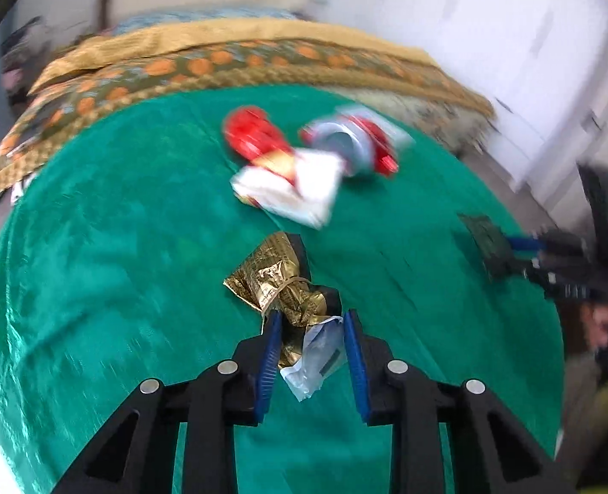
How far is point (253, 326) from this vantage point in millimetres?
149

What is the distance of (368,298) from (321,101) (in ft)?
1.117

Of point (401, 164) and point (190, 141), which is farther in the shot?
point (401, 164)

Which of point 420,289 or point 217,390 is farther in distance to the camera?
point 420,289

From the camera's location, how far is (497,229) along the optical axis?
0.712ft

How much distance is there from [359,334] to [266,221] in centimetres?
12.7

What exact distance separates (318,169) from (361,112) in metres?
0.164

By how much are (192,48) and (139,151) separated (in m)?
0.567

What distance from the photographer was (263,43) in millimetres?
395

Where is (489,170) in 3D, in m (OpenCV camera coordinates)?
(1.387, -0.592, 1.551)

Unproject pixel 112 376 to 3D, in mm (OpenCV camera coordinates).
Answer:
(-114, 75, 109)

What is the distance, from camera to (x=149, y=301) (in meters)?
0.143

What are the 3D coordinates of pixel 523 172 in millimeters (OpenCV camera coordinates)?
(1636, -580, 1390)

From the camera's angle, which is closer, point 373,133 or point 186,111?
point 373,133

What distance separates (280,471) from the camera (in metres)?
0.100

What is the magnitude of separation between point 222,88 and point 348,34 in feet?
2.944

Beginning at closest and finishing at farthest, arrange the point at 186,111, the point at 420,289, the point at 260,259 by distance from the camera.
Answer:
the point at 260,259 < the point at 420,289 < the point at 186,111

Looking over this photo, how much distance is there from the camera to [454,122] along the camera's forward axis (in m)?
0.815

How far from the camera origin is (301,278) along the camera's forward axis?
12.8 cm

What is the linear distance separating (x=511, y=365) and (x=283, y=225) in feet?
0.769

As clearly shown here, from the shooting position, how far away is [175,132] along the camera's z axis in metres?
0.253

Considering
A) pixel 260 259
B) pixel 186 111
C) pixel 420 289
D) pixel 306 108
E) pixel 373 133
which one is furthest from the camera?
pixel 306 108

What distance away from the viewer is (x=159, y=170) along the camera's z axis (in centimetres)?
21.3
